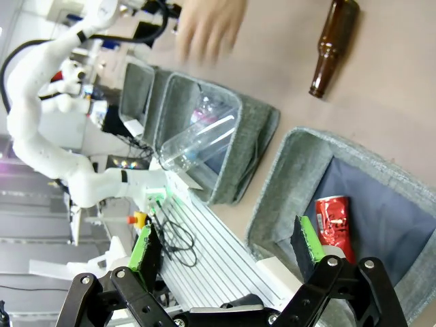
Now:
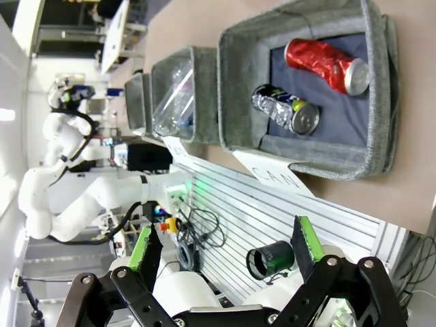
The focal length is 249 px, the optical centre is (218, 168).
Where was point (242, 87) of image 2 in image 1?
[285, 183]
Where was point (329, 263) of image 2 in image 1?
on the gripper
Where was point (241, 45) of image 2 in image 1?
[306, 140]
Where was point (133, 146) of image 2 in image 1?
[114, 108]
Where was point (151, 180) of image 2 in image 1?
[131, 177]
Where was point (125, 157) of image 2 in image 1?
[102, 117]
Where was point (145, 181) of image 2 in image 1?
[125, 179]
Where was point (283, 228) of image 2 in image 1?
[261, 286]
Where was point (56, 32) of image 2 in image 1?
out of view
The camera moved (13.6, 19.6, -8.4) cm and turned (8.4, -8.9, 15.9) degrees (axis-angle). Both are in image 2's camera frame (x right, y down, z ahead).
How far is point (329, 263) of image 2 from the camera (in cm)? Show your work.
In image 1: it moves with the camera, so can't triangulate
Estimated depth ≈ 9.3 cm
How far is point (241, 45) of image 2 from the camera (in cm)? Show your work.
In image 1: (306, 140)
Lens distortion: too large to triangulate
Estimated depth ≈ 42.8 cm
